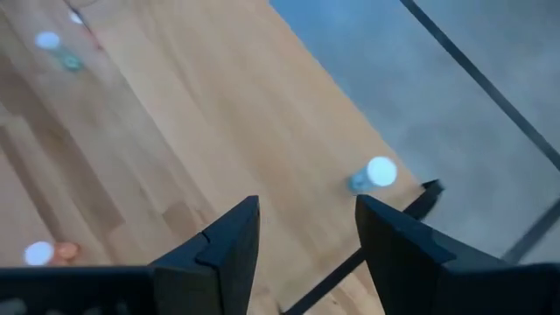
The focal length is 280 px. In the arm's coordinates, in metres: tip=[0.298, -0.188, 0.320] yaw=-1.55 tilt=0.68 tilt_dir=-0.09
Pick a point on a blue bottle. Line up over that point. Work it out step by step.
Blue bottle: pixel (374, 174)
Spot straight below the gripper: (280, 233)
Gap right in the picture: about 0.076 m
Gap up in the picture: about 0.046 m
Picture right, in the arm's axes = (cos(yaw), sin(yaw)) = (cos(-1.55), sin(-1.55)) = (0.021, -1.000)
Picture up, in the arm's axes = (-sin(yaw), cos(yaw)) = (1.000, 0.021)
Move = gap right * picture right + gap up * picture up = 0.076 * (0.021, -1.000) + 0.046 * (1.000, 0.021) = (0.048, -0.075) m
New position = tip + move = (0.298, -0.188) + (0.048, -0.075) = (0.346, -0.263) m
Length of the move = sqrt(0.048^2 + (-0.075)^2) = 0.089 m
Already lined up (within 0.02 m)? 0.089 >= 0.02, so no
